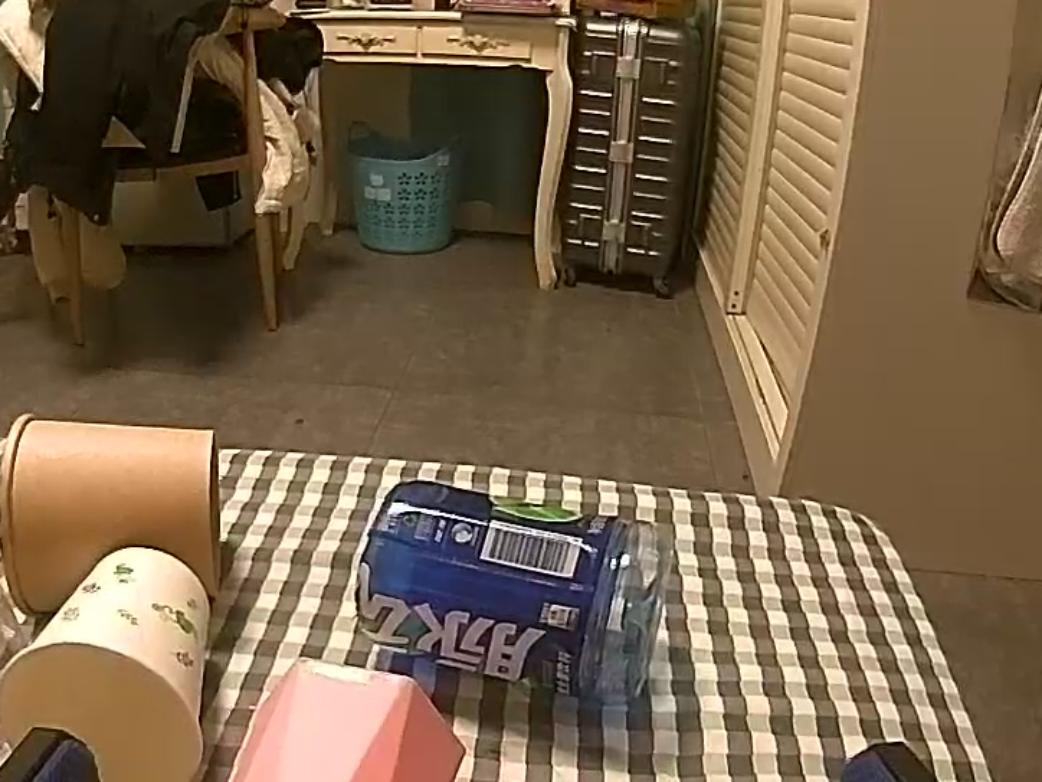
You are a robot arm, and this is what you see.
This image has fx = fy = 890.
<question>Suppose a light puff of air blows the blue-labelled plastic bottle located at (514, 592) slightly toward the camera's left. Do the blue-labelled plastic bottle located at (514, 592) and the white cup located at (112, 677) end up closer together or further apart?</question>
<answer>Closer together</answer>
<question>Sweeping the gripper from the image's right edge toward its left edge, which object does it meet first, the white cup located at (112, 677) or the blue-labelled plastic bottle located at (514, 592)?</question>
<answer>The blue-labelled plastic bottle</answer>
